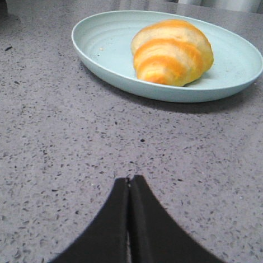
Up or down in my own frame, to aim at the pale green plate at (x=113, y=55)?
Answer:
up
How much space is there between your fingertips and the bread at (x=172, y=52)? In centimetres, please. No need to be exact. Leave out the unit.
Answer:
17
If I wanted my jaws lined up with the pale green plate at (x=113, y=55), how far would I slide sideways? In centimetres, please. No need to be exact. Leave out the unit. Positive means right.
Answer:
-2
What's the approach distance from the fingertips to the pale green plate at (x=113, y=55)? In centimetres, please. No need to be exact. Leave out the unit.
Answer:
22
